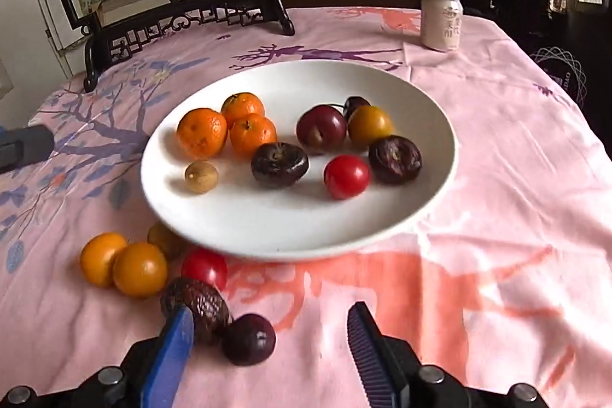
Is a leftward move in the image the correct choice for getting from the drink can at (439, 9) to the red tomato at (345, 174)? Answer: Yes
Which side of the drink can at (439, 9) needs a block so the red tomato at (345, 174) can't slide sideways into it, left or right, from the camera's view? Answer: Left
